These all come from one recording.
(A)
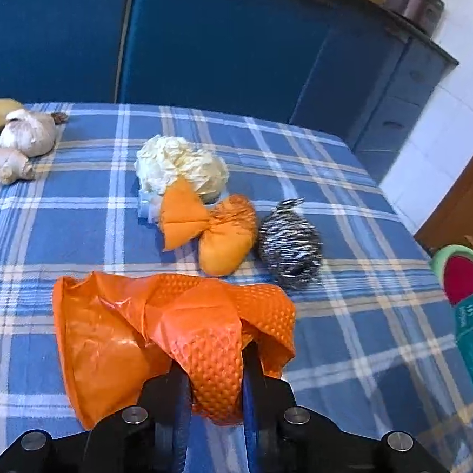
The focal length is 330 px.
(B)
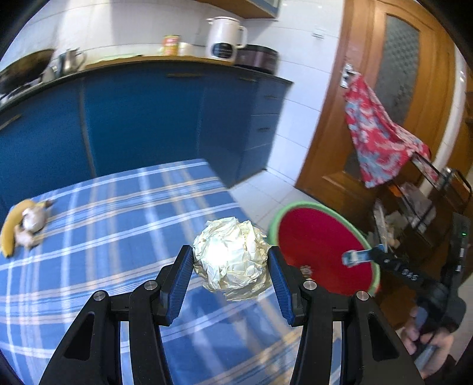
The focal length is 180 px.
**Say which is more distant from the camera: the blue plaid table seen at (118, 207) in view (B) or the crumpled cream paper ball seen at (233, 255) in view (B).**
the blue plaid table

